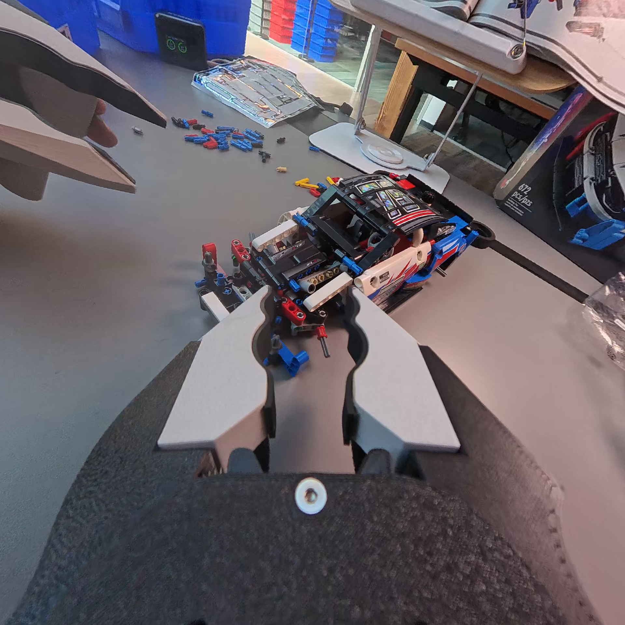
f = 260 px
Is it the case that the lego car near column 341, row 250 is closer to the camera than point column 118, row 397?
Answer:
no
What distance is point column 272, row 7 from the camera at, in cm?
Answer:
About 375.0 cm from the camera.
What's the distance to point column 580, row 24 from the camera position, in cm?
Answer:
The depth is 24.9 cm.
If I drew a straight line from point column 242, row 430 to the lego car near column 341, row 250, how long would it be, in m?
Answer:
I get 0.150 m.
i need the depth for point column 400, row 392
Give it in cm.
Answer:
Roughly 7.5 cm.
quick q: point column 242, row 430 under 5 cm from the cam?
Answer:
no
